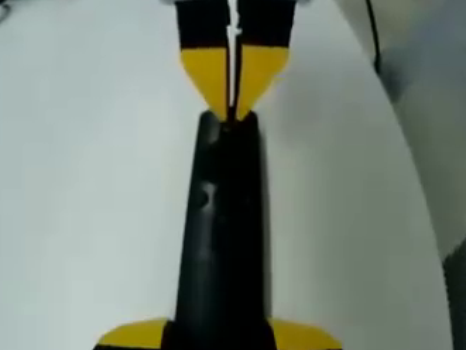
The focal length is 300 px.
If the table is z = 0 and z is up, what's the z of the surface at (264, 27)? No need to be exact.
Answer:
About 8 cm.
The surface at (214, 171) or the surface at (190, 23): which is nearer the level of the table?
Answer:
The surface at (214, 171).
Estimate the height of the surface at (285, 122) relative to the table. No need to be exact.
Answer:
About 0 cm.
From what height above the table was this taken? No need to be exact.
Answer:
About 14 cm.
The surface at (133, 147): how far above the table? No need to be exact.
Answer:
About 0 cm.
